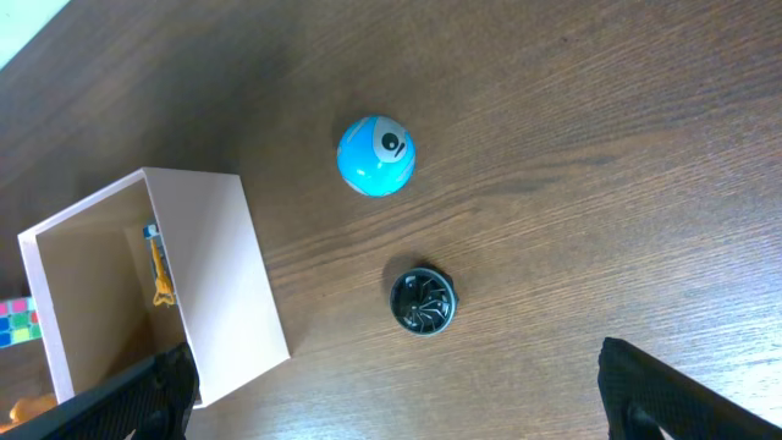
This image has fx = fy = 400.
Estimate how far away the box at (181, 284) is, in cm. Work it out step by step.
Physical size ≈ 22.2 cm
Endpoints: (40, 324), (261, 263)
Apparent size = √((261 - 40)² + (324 - 263)²) = 229 px
Distance from the camera = focal length × physical size / apparent size = 400 × 22.2 / 229 = 38.8 cm
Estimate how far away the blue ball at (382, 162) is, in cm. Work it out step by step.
Physical size ≈ 5.7 cm
Endpoints: (348, 128), (404, 184)
Apparent size = √((404 - 348)² + (184 - 128)²) = 79 px
Distance from the camera = focal length × physical size / apparent size = 400 × 5.7 / 79 = 28.9 cm
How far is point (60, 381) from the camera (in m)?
0.376
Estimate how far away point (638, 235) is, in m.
0.268
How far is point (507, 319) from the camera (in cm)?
30.4
